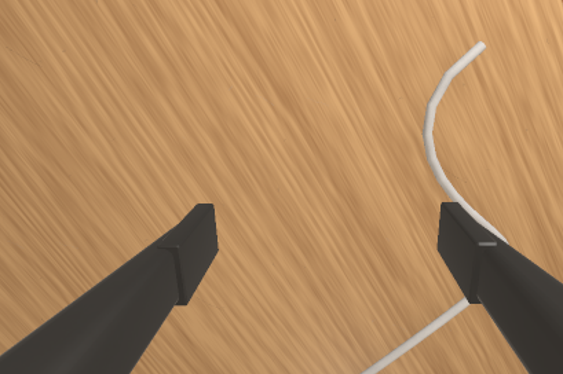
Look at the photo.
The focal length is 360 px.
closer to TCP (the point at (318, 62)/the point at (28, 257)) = The point at (318, 62).
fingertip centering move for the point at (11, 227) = 19.8 centimetres left, 3.8 centimetres down.
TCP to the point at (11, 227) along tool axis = 8.2 centimetres.
